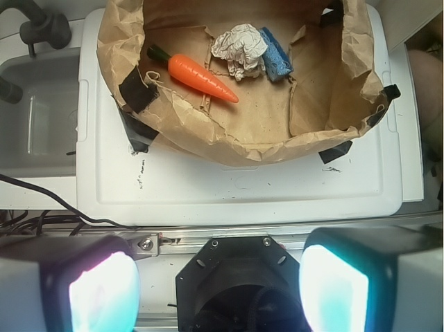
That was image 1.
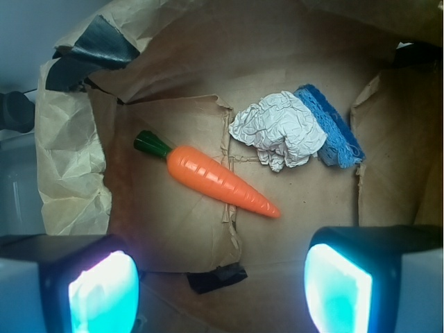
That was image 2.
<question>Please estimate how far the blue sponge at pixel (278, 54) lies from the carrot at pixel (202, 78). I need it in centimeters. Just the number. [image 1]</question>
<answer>9.3</answer>
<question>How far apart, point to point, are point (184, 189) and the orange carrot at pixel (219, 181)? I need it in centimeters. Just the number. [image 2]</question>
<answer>3.9</answer>
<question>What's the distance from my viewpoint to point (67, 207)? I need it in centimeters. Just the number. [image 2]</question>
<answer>10.6</answer>
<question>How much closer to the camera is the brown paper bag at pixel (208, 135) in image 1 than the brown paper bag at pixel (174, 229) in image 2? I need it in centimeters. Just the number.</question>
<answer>3.6</answer>
